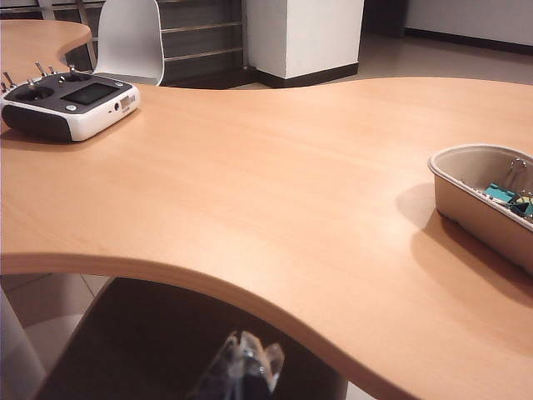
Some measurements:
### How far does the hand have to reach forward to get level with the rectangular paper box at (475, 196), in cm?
Around 21.7 cm forward.

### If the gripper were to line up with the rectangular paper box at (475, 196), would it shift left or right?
Easy: right.

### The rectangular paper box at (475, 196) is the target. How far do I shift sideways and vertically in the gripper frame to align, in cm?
It's 17.6 cm right and 7.1 cm down in the gripper's frame.

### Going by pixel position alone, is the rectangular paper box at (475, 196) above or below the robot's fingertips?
In the photo, the rectangular paper box at (475, 196) is above the robot's fingertips.

